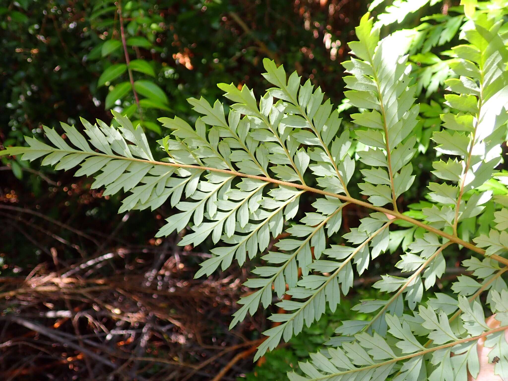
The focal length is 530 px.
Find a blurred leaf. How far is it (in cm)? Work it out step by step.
Location: (151, 91)
Edges: (134, 81), (168, 102)
Apparent size = √((168 - 134)² + (102 - 81)²) = 40 px
True size ≈ 4.9 cm
Distance from the camera = focal length × true size / apparent size = 530 × 4.9 / 40 = 64.9 cm
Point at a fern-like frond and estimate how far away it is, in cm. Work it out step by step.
Location: (382, 112)
Edges: (366, 15), (396, 209)
Apparent size = √((396 - 366)² + (209 - 15)²) = 196 px
True size ≈ 14.4 cm
Distance from the camera = focal length × true size / apparent size = 530 × 14.4 / 196 = 38.9 cm
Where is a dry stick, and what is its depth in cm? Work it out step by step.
Location: (61, 340)
Edges: (9, 317), (116, 367)
Apparent size = √((116 - 9)² + (367 - 317)²) = 118 px
True size ≈ 18.3 cm
Distance from the camera = focal length × true size / apparent size = 530 × 18.3 / 118 = 82.2 cm
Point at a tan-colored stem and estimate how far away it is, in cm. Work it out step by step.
Location: (407, 283)
Edges: (363, 330), (449, 240)
Apparent size = √((449 - 363)² + (330 - 240)²) = 124 px
True size ≈ 9.9 cm
Distance from the camera = focal length × true size / apparent size = 530 × 9.9 / 124 = 42.3 cm
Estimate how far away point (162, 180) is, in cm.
41.1
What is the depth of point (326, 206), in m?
0.426
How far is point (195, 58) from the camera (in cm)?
94.9
